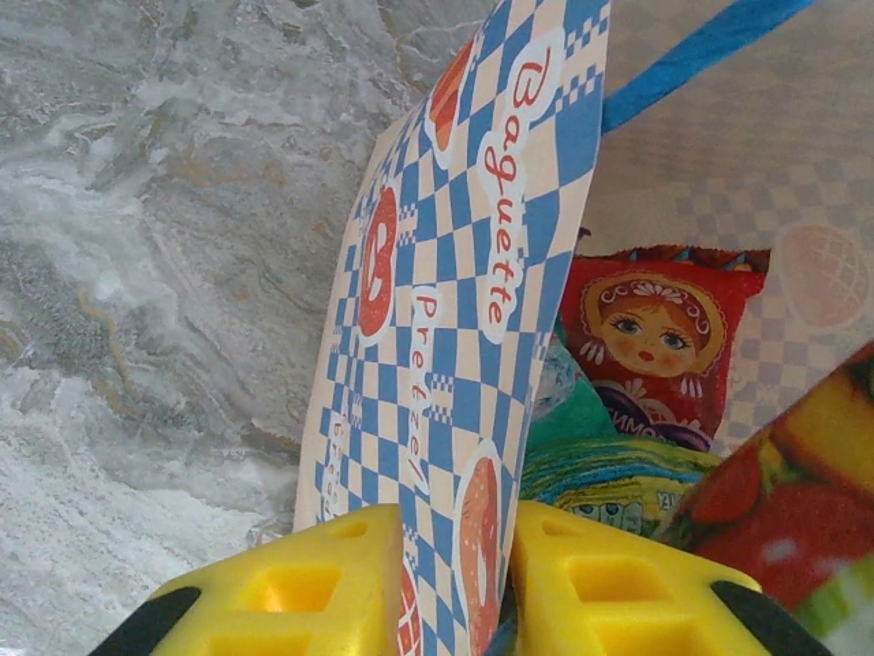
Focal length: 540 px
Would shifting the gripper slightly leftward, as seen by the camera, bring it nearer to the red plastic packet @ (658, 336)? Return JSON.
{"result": "no"}
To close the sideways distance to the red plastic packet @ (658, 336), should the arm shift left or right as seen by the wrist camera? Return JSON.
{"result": "right"}
